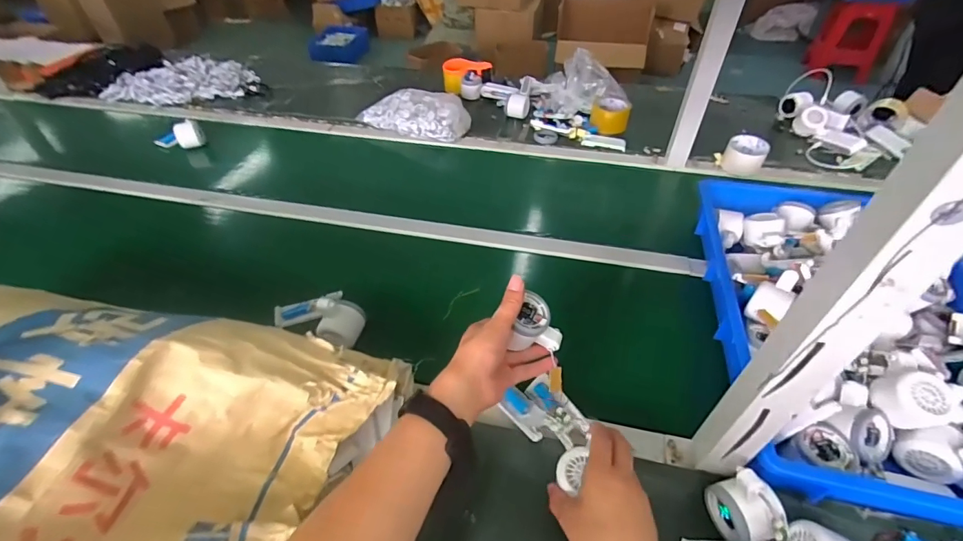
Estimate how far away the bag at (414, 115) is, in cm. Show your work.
Opposite edges: (359, 113), (470, 128)
Physical size ≈ 29.4 cm
Size in pixels = √((470 − 359)² + (128 − 113)²) = 112 px
Focal length ≈ 430 px
Distance from the camera = focal length × physical size / size in pixels = 430 × 29.4 / 112 = 112.9 cm
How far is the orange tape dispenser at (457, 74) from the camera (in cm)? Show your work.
Opposite edges: (445, 92), (485, 61)
Physical size ≈ 15.1 cm
Size in pixels = √((485 − 445)² + (92 − 61)²) = 51 px
Distance from the camera = focal length × physical size / size in pixels = 430 × 15.1 / 51 = 127.3 cm
